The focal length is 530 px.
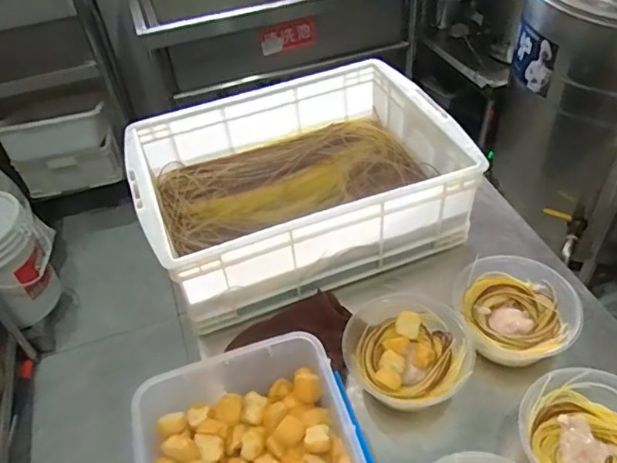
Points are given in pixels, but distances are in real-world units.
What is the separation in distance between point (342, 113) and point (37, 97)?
1.32m

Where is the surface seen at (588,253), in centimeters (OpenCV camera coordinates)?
(83.2, 6.5, 157.1)

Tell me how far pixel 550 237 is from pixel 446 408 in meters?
1.22

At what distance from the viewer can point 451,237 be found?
890mm

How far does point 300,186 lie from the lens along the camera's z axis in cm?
98.0

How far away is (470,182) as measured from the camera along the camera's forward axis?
818 mm

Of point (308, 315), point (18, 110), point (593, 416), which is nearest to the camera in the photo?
point (593, 416)

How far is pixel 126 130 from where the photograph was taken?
93.1 cm

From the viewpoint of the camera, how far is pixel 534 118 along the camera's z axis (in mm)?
1691

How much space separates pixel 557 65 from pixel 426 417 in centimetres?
123.7

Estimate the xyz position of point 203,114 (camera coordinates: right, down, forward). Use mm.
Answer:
(-199, -220, 1001)

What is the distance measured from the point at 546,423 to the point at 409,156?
526 millimetres

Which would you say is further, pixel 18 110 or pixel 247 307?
pixel 18 110

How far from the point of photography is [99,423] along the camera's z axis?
162.1 centimetres

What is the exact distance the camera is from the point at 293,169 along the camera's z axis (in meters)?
1.01

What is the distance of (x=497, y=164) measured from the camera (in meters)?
1.93

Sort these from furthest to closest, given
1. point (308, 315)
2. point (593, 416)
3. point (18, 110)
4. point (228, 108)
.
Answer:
point (18, 110) → point (228, 108) → point (308, 315) → point (593, 416)

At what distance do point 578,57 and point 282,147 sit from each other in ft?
3.31

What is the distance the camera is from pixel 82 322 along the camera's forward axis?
6.026 ft

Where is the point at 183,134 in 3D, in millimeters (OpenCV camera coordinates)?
(-236, -183, 1002)

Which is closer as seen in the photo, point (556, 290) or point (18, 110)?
point (556, 290)

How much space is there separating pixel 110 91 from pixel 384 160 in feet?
4.90
